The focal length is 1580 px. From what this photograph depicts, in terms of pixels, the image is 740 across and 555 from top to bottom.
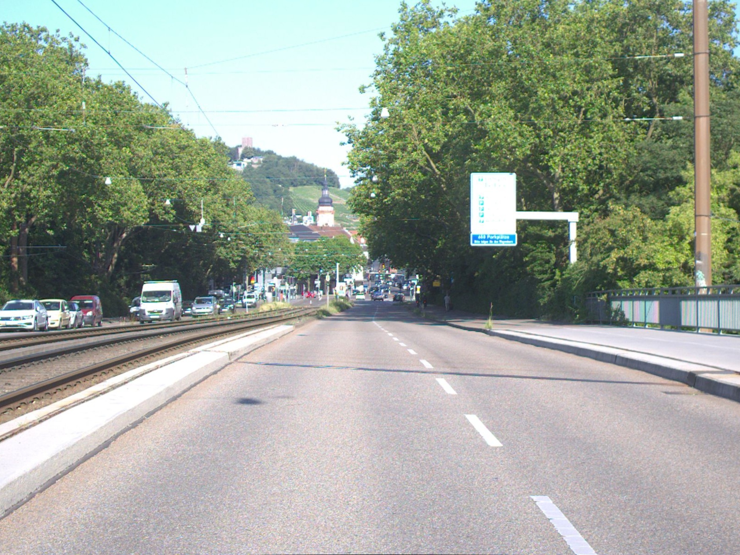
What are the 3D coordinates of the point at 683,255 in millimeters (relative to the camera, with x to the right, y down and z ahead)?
(10621, -715, 53609)

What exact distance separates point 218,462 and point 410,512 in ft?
9.16

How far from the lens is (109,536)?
8.65 m

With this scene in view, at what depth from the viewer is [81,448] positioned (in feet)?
38.2

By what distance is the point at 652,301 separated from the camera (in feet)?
164

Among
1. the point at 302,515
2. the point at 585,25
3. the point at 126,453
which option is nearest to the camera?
the point at 302,515

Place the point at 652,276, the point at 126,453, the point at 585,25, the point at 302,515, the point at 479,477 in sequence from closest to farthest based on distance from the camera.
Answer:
the point at 302,515, the point at 479,477, the point at 126,453, the point at 652,276, the point at 585,25

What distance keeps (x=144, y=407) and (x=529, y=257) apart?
6486 centimetres

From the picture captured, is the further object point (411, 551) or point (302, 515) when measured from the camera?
point (302, 515)

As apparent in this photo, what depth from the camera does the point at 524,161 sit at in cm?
7623

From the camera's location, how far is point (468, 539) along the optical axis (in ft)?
28.6

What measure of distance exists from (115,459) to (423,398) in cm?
693

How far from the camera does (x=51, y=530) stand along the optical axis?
8.80 meters

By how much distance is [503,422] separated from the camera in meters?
15.7

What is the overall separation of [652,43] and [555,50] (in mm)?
5227

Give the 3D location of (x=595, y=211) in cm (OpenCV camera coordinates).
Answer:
(997, -290, 7011)

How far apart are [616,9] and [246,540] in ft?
202

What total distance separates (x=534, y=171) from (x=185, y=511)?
64.5 metres

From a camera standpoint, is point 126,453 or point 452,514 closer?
point 452,514

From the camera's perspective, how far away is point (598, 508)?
9972mm

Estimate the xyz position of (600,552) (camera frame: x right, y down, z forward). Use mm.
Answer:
(1204, 1428, 8282)

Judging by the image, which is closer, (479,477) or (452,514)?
(452,514)

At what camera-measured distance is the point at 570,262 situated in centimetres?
7185
